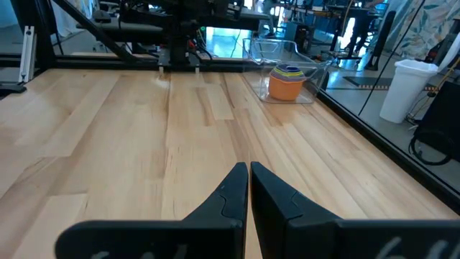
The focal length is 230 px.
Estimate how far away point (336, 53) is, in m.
4.660
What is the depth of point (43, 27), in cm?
60.3
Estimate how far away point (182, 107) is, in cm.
51.7
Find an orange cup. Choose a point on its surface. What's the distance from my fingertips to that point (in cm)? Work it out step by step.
Where the fingertips would meet: at (251, 170), depth ≈ 10.9 cm
Orange cup: at (284, 90), depth ≈ 56.8 cm
Ahead = object depth - fingertip depth = 56.8 - 10.9 = 45.9 cm
Right of the fingertips ≈ 12.6 cm
Down from the fingertips ≈ -11.7 cm
Distance = sqrt(ahead^2 + right^2 + down^2) = sqrt(45.9^2 + 12.6^2 + (-11.7)^2) = 49.0 cm
